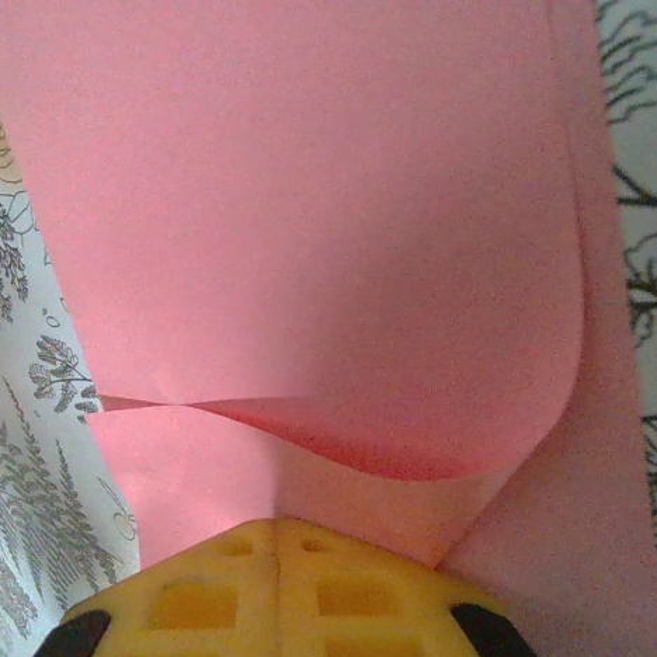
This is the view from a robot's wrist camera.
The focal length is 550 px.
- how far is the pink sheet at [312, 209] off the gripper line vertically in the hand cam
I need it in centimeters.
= 5.8 up
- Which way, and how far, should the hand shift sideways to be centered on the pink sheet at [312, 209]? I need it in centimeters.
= 0.3 to the right
